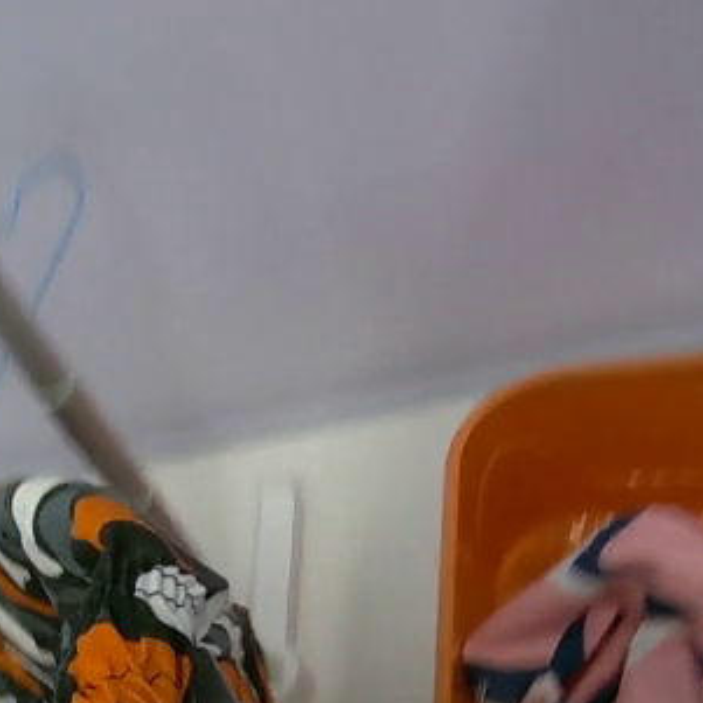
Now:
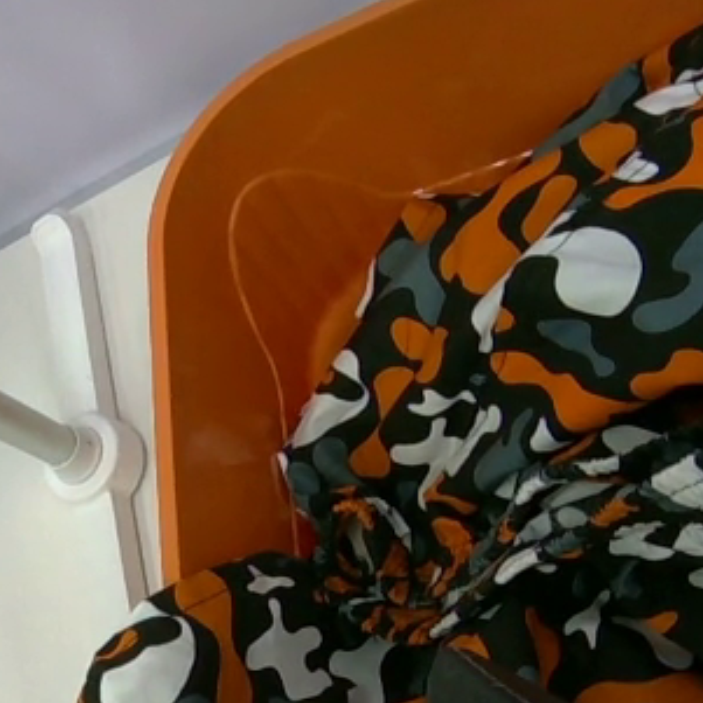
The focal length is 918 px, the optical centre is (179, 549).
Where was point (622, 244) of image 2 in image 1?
out of view
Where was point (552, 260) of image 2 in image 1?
out of view
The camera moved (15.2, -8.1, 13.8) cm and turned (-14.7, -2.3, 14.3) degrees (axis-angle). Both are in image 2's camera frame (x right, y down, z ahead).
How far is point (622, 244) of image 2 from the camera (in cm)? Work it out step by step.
Same point in image 1: out of view, so can't triangulate
Depth ~ 29.7 cm
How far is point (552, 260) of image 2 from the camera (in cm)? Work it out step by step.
Same point in image 1: out of view, so can't triangulate
Depth ~ 31.1 cm
